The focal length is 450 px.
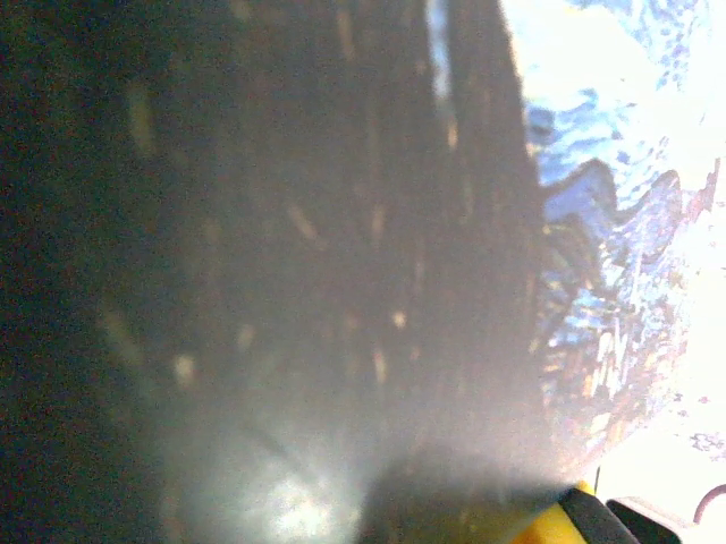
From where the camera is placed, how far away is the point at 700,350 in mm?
588

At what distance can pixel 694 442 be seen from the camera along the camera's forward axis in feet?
1.932

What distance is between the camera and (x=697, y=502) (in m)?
0.577

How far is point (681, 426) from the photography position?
0.599 metres

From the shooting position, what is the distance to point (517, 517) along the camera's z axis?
55 mm

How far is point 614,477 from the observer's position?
63.7 cm

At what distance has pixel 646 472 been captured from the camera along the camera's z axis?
616mm

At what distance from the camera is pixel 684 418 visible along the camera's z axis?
59.7 cm
